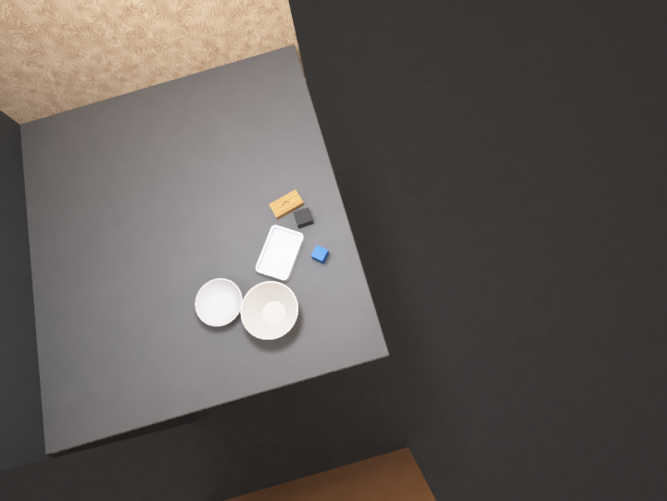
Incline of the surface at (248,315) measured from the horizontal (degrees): 56
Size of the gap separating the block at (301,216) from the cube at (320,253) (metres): 0.065
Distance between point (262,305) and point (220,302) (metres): 0.107
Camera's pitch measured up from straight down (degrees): 17
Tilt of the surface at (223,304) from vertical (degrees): 90
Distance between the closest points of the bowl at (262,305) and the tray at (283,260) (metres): 0.031
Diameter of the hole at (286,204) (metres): 0.021
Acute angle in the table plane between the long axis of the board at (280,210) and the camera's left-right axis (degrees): 30
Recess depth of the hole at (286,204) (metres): 0.005
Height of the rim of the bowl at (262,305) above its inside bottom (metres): 0.050
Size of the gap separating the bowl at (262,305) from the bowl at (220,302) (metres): 0.016
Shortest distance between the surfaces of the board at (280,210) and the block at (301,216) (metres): 0.013
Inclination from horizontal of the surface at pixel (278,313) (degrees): 0
